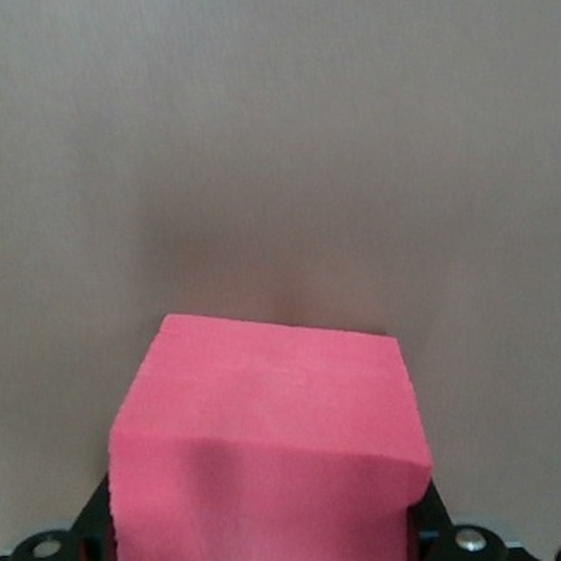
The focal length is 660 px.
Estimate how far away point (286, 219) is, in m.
0.170
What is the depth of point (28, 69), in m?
0.157
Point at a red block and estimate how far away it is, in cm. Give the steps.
Pixel: (269, 467)
Opposite edges: (110, 478), (428, 478)
Size in the image = 428 - 110 = 318 px
Actual size ≈ 5.7 cm
Distance from the camera = focal length * actual size / size in the image = 660 * 5.7 / 318 = 11.8 cm
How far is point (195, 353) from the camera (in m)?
0.143
